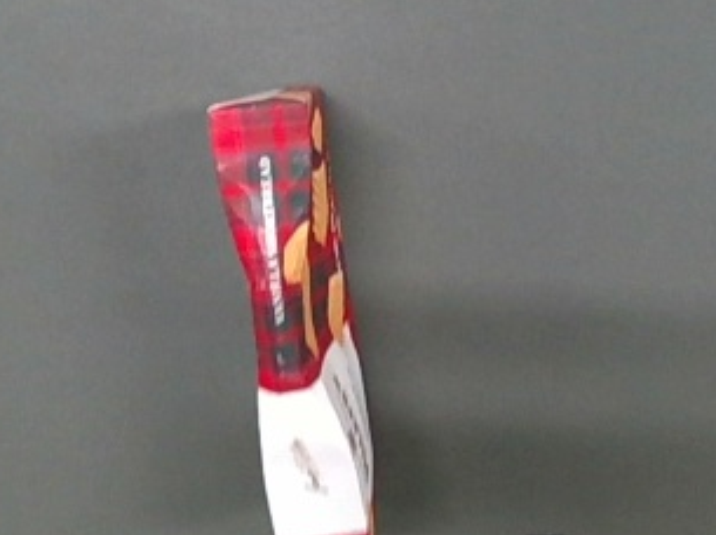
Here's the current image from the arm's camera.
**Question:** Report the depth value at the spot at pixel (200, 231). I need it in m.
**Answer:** Roughly 0.474 meters

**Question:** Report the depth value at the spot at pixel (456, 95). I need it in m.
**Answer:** Roughly 0.464 meters

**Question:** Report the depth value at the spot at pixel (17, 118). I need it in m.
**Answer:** Roughly 0.460 meters

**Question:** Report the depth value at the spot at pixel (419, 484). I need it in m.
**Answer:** Roughly 0.505 meters

